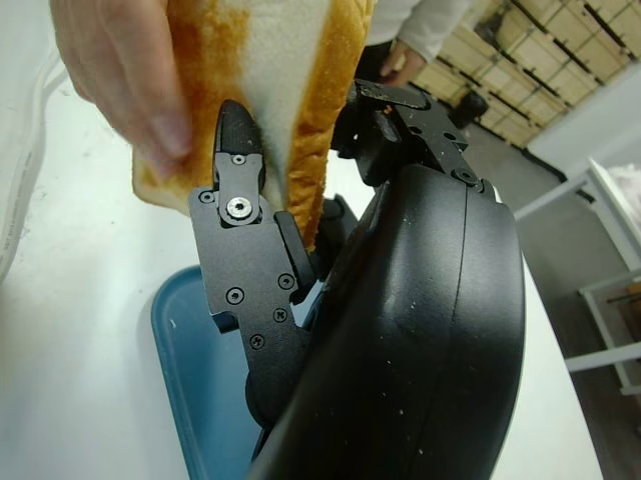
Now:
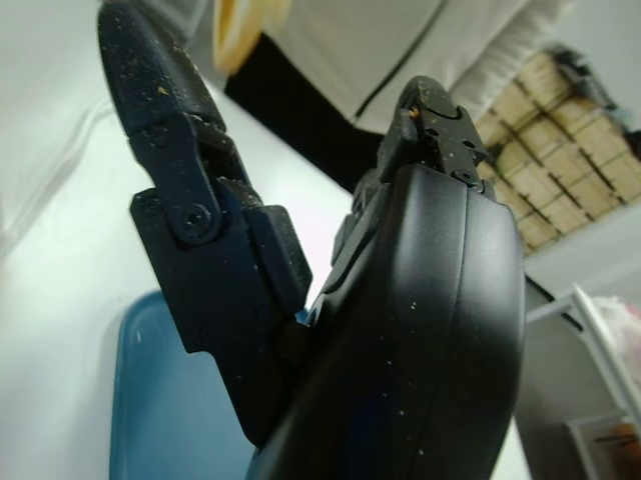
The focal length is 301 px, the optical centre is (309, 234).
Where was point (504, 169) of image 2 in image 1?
[506, 43]
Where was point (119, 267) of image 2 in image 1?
[128, 255]
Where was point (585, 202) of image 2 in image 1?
[594, 65]
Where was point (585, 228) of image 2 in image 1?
[595, 95]
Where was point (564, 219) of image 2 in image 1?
[572, 89]
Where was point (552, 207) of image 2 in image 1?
[559, 78]
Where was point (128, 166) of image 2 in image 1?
[99, 139]
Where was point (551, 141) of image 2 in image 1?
[554, 1]
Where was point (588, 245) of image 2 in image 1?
[598, 113]
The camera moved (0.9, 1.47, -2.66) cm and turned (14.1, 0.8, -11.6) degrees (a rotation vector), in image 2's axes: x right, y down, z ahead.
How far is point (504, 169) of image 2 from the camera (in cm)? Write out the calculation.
Match in image 1: (506, 43)
Lens distortion: small
With the camera's turn undone = (506, 43) rotated by (-14.1, -0.8, 11.6) degrees = (505, 172)
Parallax in y = 172 - 169 = 3 px, too small to triangulate
Depth by eye ≈ 297.7 cm
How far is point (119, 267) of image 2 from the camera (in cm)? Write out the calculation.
Match in image 1: (128, 255)
Lens distortion: small
With the camera's turn undone = (128, 255) rotated by (-14.1, -0.8, 11.6) degrees = (108, 292)
Parallax in y = 292 - 267 = 25 px
Pixels from centre = 292 - 234 = 58 px
Depth = (focal length * move down - pixels from centre * move ahead) / parallax = (301 * 1.47 - 58 * (-2.66)) / 25 = (442.47 - (-154.28)) / 25 = 596.75 / 25 = 23.9 cm
